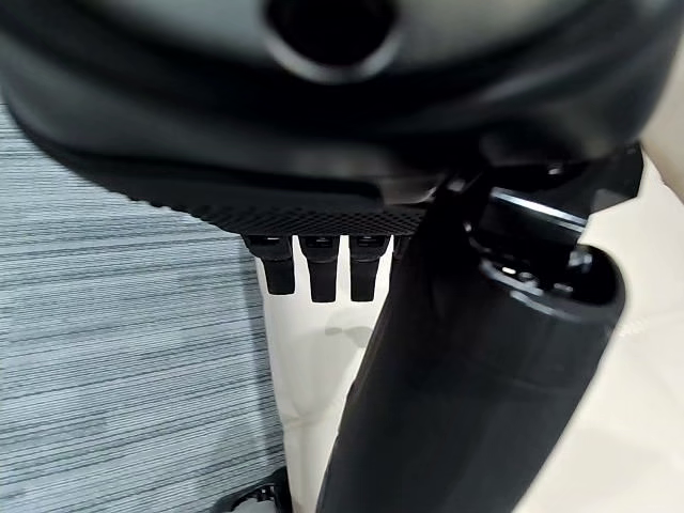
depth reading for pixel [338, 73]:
5 cm
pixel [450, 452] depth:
8 cm
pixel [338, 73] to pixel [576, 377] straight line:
8 cm
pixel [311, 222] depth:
8 cm
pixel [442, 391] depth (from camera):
8 cm
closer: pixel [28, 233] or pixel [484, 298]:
pixel [484, 298]
